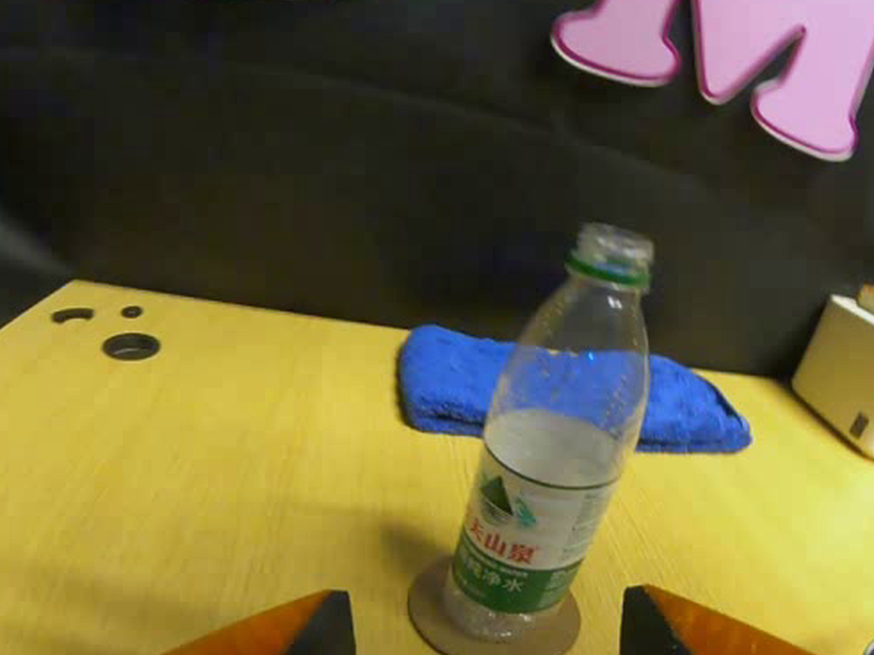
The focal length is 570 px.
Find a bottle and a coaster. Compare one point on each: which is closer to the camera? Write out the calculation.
Bottle: at (575, 378), depth ≈ 21.0 cm
Coaster: at (536, 648), depth ≈ 25.4 cm
Compare the depths: 21.0 < 25.4
Closer to the camera: bottle
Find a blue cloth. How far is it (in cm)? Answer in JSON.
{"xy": [449, 363], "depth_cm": 49.8}
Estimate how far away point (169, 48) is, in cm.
36.1
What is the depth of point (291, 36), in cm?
38.0
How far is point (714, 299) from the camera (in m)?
0.61
